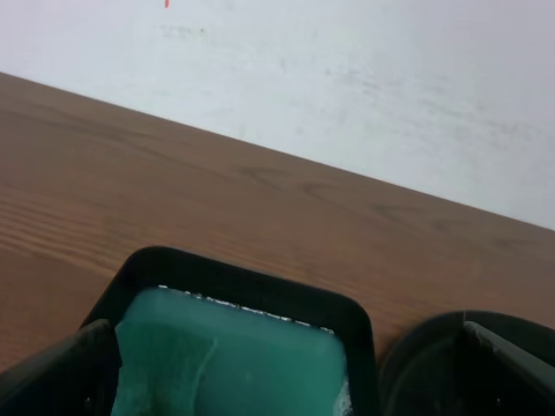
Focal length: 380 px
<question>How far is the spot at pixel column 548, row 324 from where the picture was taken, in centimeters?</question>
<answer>41.4 centimeters</answer>
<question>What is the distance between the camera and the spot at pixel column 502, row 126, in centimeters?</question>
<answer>57.4 centimeters</answer>
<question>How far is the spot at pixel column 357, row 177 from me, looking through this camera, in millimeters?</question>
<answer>616 millimeters</answer>
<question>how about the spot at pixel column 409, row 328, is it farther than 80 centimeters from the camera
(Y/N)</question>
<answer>N</answer>
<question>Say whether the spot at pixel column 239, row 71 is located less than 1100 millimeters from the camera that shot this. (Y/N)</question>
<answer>Y</answer>
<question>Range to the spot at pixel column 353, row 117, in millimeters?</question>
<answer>584 millimeters</answer>
